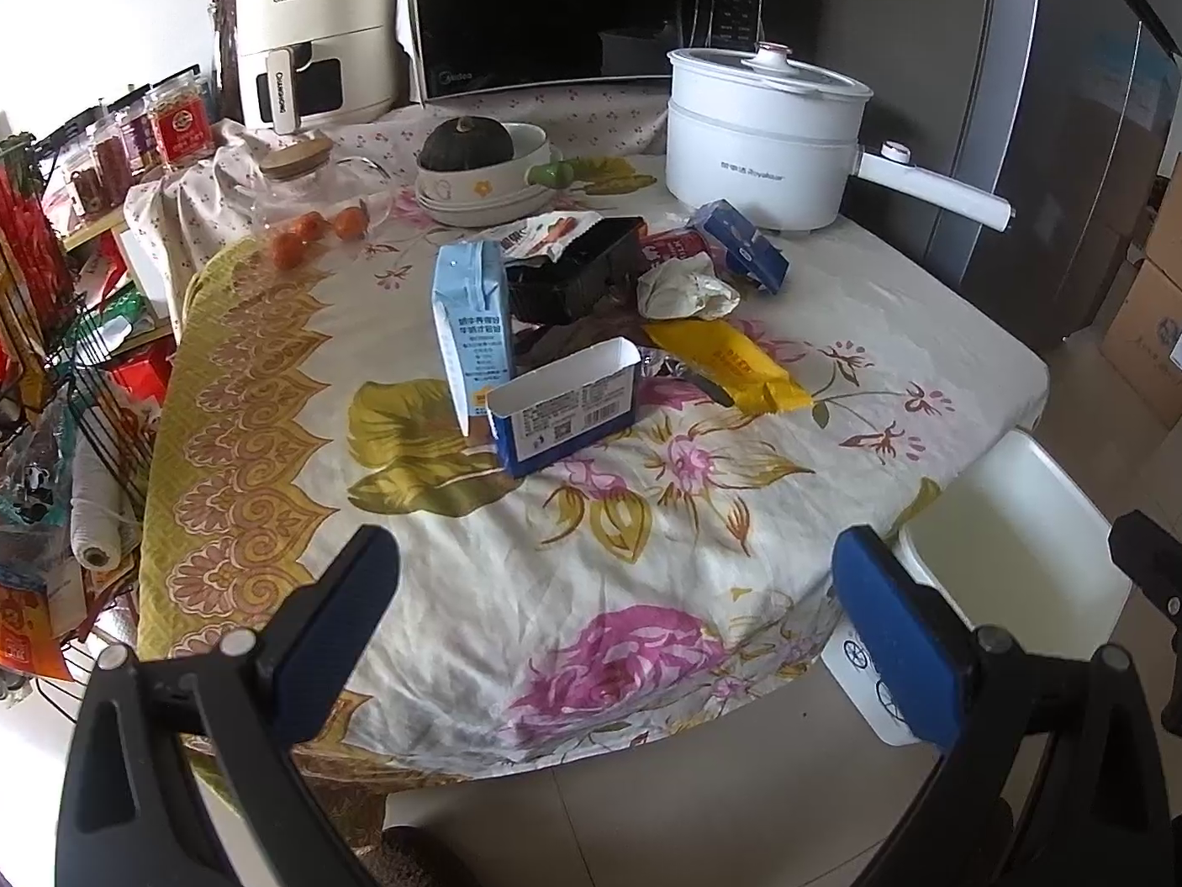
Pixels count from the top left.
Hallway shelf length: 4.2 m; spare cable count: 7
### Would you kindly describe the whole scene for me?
A table covered with a floral cloth holds a cluster of empty packaging, including cartons, a black tray and a wrapper, with a white pot, bowls and a glass jug behind it. Shelves of assorted goods stand on the left, and an open white bin sits beside the table on the right. Two dark gripper fingers with blue pads reach in from the bottom of the view.

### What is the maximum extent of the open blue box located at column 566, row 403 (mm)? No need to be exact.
93

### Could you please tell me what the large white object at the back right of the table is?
A white electric cooking pot

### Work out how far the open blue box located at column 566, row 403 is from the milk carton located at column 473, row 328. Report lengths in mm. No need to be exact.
66

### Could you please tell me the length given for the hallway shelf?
4.2 m

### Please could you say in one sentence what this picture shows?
A gripper with blue pads faces a table with a flowery cloth, on which used food packaging and kitchen items are spread.

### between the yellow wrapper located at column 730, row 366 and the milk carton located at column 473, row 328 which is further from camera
yellow wrapper

